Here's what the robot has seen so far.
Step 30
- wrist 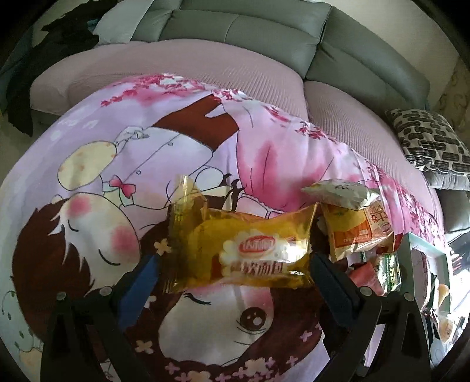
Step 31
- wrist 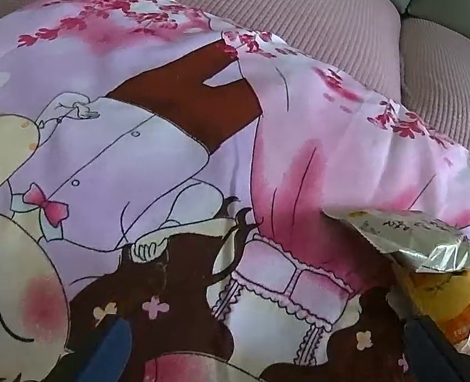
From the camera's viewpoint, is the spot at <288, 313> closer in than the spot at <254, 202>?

Yes.

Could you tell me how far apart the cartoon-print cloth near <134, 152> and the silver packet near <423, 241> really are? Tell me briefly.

The distance is about 0.148 m.

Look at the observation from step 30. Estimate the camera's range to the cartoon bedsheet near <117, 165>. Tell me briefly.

The depth is 0.131 m.

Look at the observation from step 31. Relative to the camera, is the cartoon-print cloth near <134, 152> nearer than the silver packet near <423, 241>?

No.

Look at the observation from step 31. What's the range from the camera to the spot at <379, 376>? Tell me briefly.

Around 0.135 m.

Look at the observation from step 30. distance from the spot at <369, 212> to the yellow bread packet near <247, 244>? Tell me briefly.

~0.141 m

